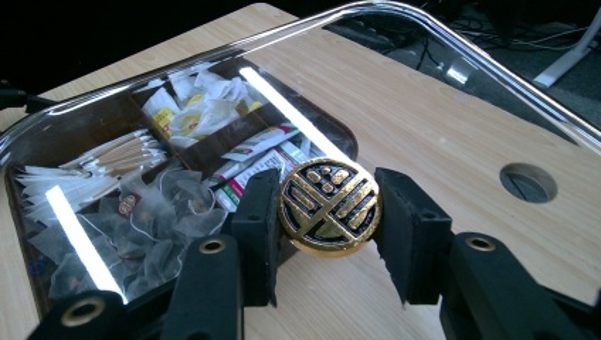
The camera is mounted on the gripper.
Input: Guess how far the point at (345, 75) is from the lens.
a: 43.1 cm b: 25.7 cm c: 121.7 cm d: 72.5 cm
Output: a
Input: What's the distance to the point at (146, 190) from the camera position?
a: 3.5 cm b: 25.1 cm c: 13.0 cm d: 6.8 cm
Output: b
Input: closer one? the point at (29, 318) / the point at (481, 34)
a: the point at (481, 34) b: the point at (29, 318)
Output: b
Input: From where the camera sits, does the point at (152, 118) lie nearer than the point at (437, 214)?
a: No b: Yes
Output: a
